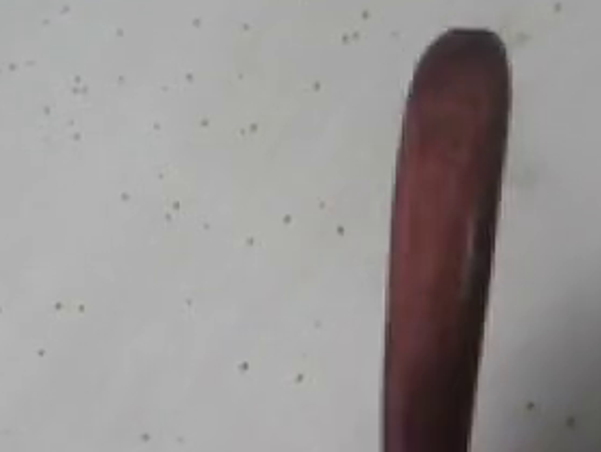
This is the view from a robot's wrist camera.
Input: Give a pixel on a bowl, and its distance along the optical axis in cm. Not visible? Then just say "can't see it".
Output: can't see it
